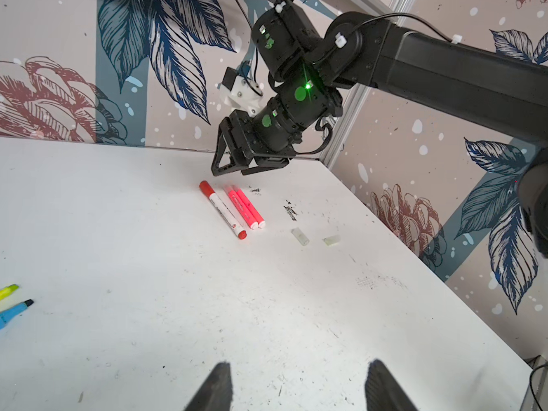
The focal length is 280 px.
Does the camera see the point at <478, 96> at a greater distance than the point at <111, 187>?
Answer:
No
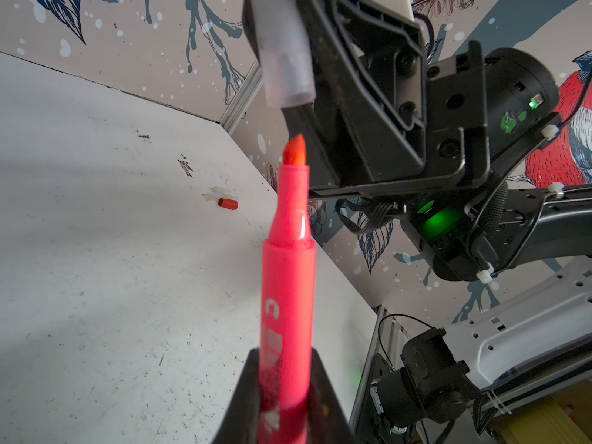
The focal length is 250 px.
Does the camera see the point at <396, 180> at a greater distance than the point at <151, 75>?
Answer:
No
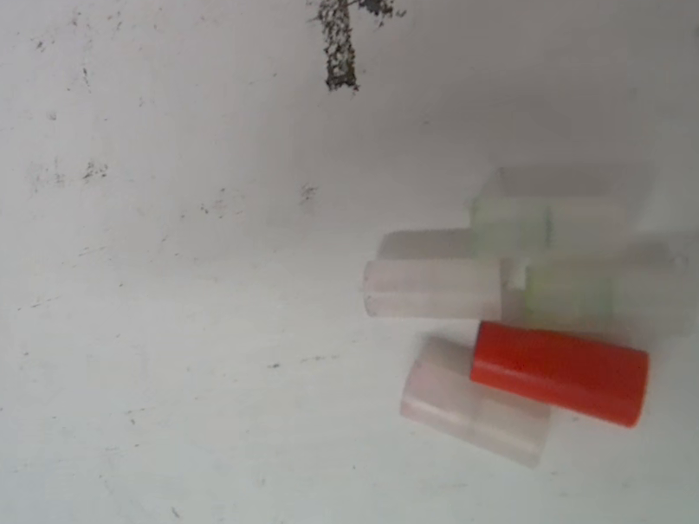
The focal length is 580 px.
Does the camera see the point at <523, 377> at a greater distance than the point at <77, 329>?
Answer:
No
